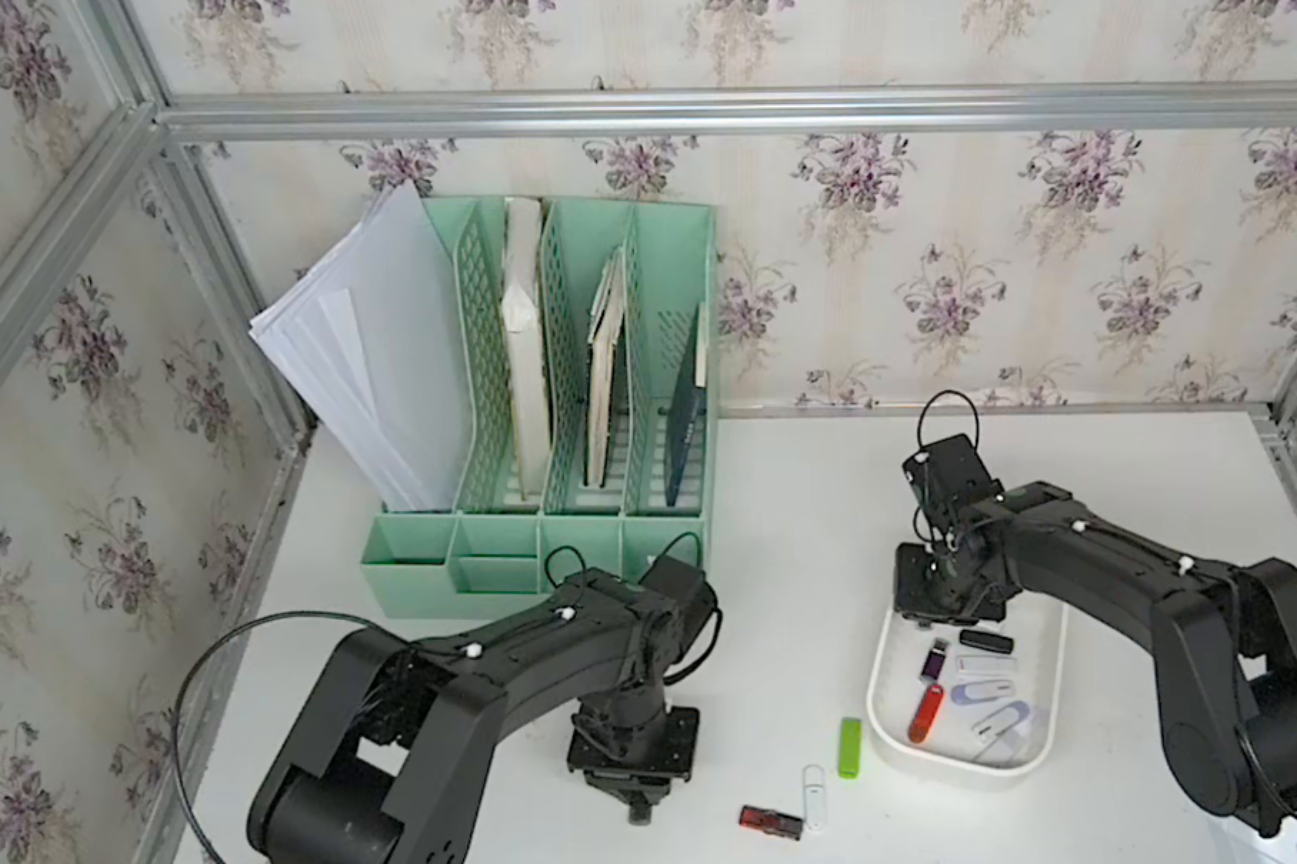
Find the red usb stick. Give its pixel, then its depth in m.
(920, 726), 0.962 m
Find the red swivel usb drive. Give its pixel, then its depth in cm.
(782, 824), 90.5 cm
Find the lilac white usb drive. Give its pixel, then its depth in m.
(1016, 716), 0.971 m
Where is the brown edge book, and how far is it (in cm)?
(604, 349), 100.0 cm
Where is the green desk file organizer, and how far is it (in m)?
(584, 354), 1.013 m
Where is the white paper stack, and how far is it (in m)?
(379, 334), 0.962 m
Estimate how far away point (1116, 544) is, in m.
0.69
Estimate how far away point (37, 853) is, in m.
0.83
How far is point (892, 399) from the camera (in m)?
1.27
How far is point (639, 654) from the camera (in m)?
0.70
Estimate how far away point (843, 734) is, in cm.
97.0
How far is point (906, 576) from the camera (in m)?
0.95
